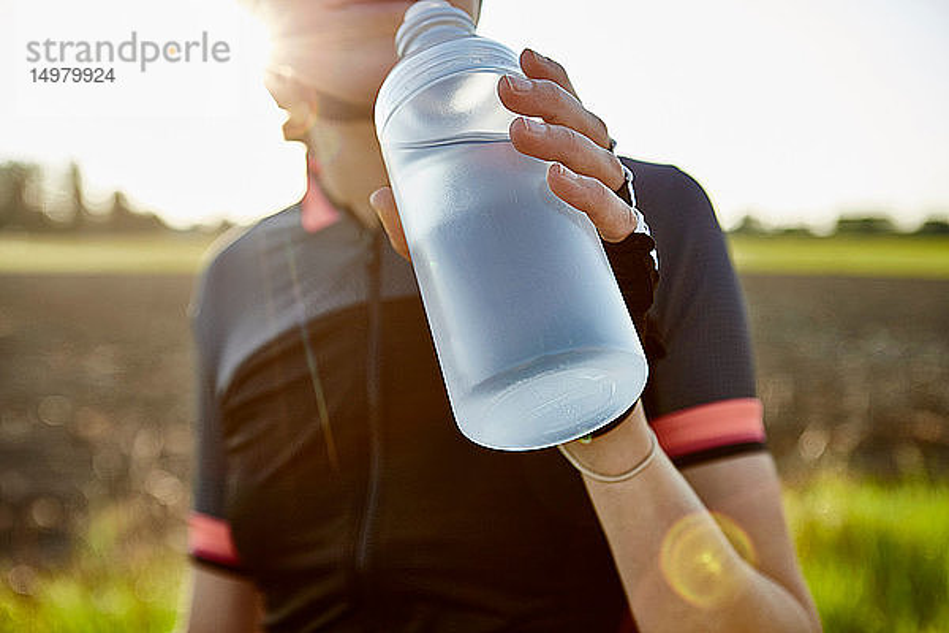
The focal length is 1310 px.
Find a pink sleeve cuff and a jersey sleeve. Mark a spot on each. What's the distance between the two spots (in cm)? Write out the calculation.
Pink sleeve cuff: pixel (710, 426), depth ≈ 89.5 cm
Jersey sleeve: pixel (696, 329), depth ≈ 90.6 cm
Gap across the image ≈ 6.6 cm
Depth gap = 90.6 − 89.5 = 1.1 cm
Distance = √(gap across the image² + depth gap²) = √(6.6² + 1.1²) = 6.7 cm
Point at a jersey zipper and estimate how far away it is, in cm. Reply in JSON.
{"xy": [372, 418], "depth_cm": 104.5}
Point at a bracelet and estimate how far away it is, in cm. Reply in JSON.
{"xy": [614, 477], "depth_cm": 81.0}
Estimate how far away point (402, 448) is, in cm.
102.3
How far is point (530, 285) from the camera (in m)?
0.761
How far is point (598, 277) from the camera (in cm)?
77.8
